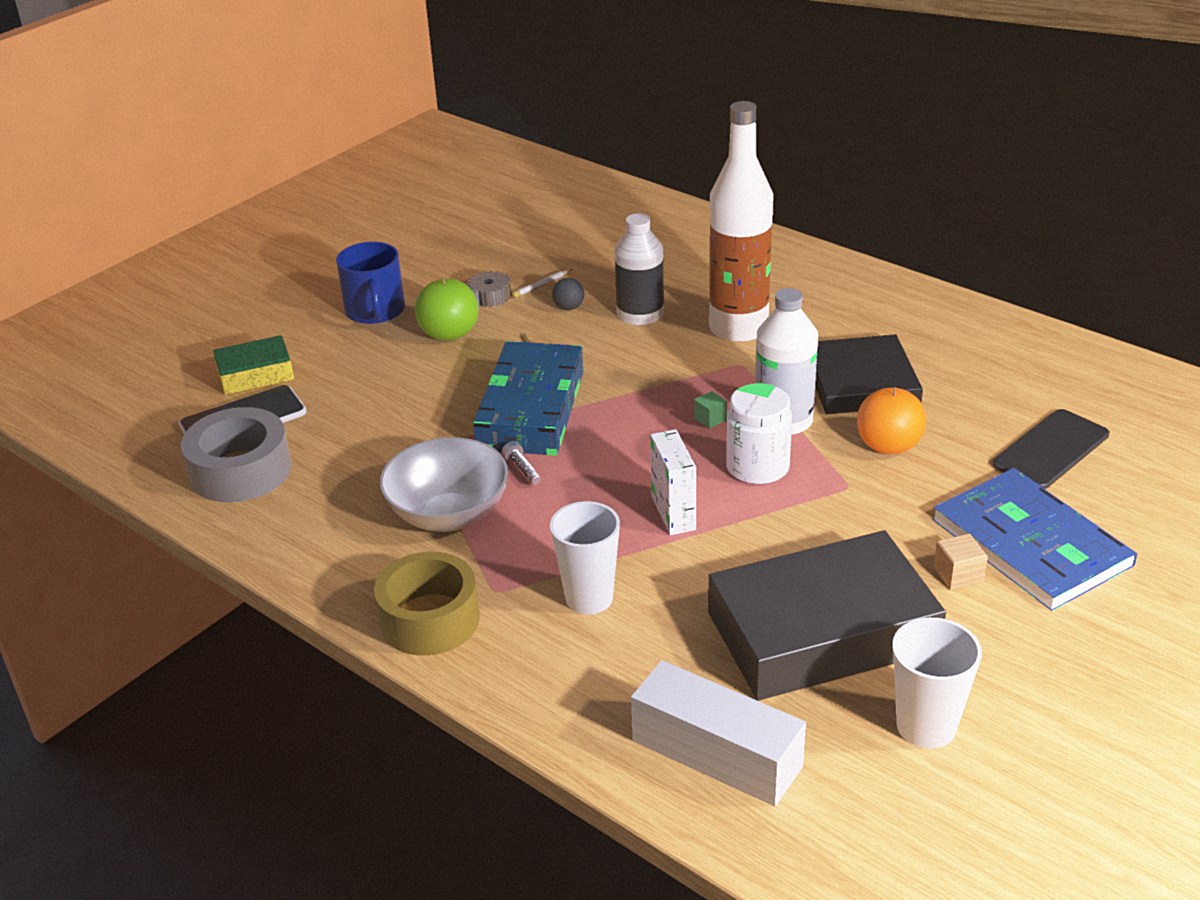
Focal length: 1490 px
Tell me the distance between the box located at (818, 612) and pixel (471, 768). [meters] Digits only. 0.99
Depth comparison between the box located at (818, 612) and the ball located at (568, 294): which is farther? ball
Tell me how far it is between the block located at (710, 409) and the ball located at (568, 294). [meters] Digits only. 0.31
